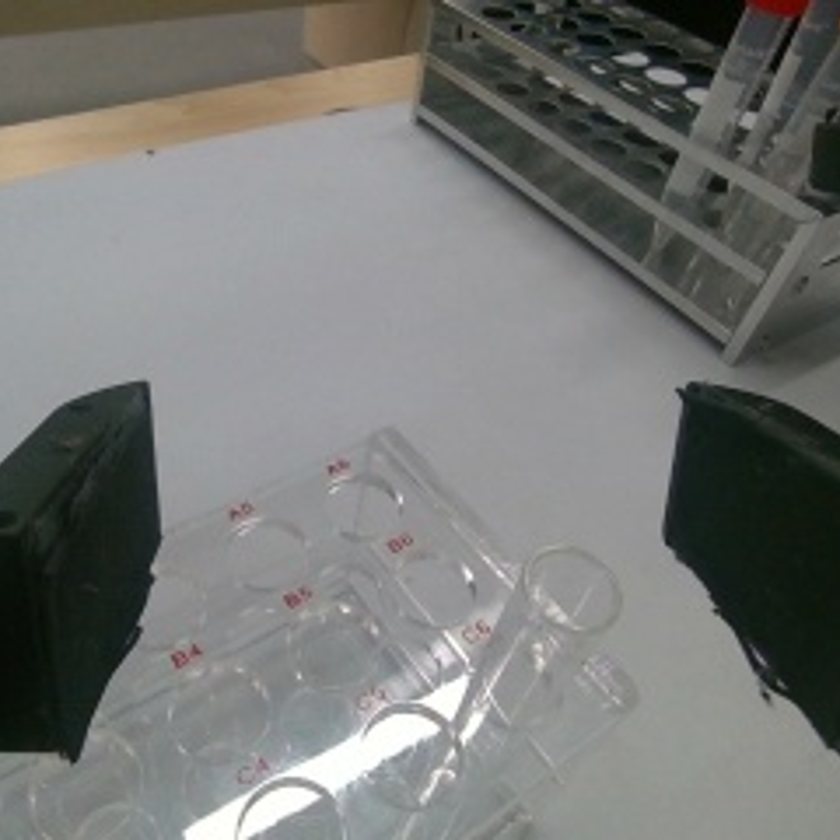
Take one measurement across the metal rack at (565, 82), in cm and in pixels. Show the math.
True size: about 10.7 cm
Edges: (595, 247), (716, 58)
Size in the image = sqrt((716 - 595)^2 + (247 - 58)^2) = 224 px
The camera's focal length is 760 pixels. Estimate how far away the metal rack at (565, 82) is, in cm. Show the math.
Distance from the camera = focal length * true size / size in the image = 760 * 10.7 / 224 = 36.3 cm
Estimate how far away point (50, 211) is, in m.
0.360
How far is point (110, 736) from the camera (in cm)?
12.9
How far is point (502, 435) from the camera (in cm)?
28.2
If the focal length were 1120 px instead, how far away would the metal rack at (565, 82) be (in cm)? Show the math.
Distance from the camera = focal length * true size / size in the image = 1120 * 10.7 / 224 = 53.5 cm
